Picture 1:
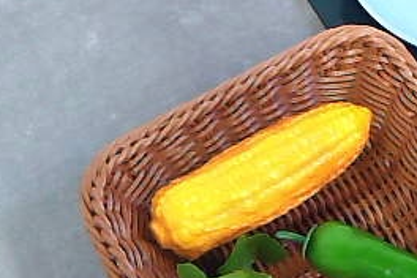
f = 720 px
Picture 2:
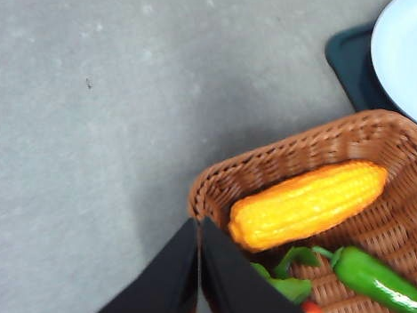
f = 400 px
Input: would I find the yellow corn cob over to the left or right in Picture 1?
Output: right
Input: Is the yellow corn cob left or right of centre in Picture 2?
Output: right
